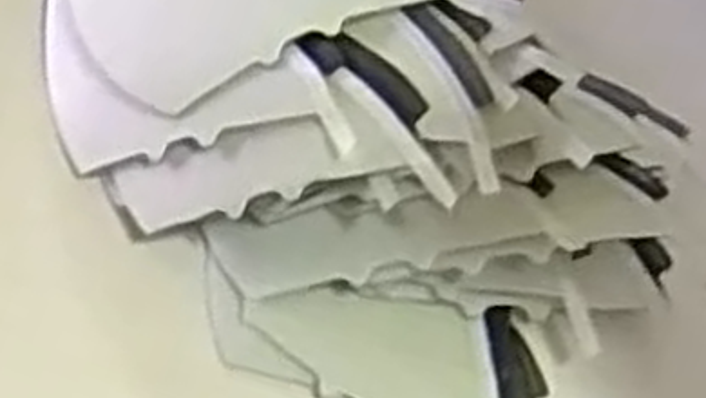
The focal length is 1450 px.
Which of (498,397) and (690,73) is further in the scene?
(690,73)

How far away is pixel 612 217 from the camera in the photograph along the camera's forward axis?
30.5 cm

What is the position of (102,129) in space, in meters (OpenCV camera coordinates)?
(-0.056, -0.016, 0.319)

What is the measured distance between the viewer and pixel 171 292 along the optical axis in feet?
1.04

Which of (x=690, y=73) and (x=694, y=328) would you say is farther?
(x=690, y=73)

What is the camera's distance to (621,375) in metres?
0.32

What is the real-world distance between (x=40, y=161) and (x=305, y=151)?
0.07 meters

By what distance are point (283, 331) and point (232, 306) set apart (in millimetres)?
13

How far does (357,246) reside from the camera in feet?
1.01

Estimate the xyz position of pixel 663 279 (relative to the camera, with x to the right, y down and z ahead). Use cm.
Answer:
(6.8, 1.8, 32.3)

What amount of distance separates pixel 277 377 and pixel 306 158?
49 millimetres

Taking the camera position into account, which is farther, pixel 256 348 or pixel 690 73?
pixel 690 73

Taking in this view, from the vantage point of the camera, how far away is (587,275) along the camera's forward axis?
316mm

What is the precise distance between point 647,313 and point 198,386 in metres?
0.10

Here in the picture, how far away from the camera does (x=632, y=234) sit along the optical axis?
12.00 inches

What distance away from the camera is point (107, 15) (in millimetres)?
325

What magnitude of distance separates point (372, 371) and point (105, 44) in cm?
9.4

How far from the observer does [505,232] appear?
302 millimetres

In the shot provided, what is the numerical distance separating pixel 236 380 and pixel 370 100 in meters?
0.07

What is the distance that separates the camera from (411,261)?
304mm

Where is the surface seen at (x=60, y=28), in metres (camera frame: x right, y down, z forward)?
(-0.067, -0.040, 0.331)
